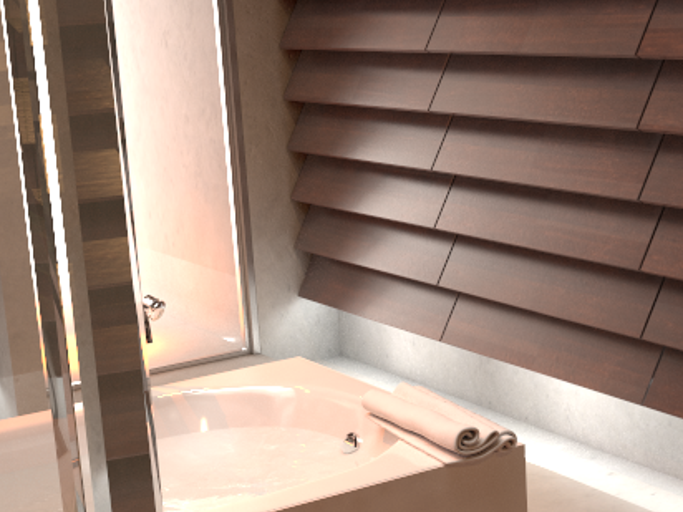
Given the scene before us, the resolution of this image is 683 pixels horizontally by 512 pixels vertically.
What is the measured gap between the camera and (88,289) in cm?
33

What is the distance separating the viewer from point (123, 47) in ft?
17.1

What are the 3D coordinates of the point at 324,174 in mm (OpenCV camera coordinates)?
(-64, -299, 5460)

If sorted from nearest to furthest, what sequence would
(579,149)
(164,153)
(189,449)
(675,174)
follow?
(189,449) → (675,174) → (579,149) → (164,153)

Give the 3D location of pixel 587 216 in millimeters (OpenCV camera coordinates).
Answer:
(701, -113, 4182)

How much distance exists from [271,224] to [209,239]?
0.25 meters

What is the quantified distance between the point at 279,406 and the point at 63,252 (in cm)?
300

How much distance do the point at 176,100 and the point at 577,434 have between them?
1.91 meters

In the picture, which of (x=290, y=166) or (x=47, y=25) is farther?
(x=290, y=166)

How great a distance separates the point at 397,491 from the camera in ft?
8.76

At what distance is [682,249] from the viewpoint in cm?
383

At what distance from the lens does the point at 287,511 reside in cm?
256

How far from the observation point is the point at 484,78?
4.51m

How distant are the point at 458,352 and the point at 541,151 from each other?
1021 mm

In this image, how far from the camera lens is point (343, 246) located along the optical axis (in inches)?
211

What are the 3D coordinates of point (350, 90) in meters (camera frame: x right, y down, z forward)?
(0.03, -0.57, 5.14)

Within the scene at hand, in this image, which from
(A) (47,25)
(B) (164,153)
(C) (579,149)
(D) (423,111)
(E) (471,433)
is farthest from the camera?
(B) (164,153)

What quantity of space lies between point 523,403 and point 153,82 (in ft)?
5.76

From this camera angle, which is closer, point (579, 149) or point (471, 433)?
point (471, 433)

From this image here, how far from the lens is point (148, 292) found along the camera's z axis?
5.39 metres

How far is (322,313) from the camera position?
5749 millimetres

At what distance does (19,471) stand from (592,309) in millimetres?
3911
